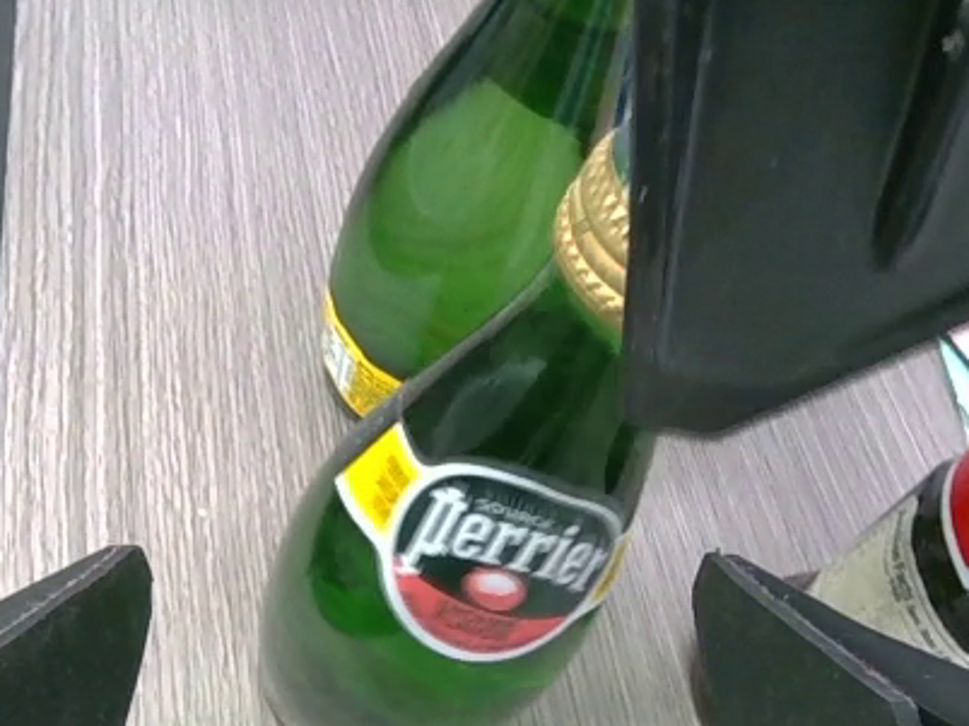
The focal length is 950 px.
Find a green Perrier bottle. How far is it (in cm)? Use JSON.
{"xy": [444, 572], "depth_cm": 15.4}
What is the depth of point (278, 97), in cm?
36.5
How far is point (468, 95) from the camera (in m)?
0.207
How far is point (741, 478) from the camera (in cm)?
33.3
